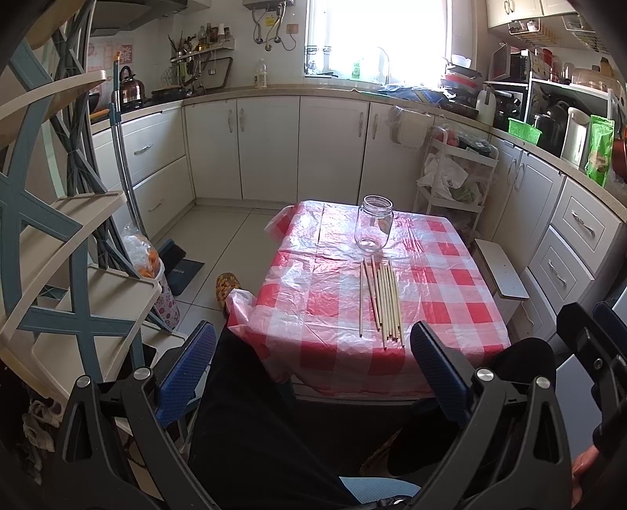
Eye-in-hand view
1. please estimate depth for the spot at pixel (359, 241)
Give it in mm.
571 mm
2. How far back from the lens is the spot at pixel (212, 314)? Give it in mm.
915 mm
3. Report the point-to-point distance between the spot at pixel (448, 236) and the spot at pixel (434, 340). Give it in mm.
660 mm
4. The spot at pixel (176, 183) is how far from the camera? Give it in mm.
1306 mm
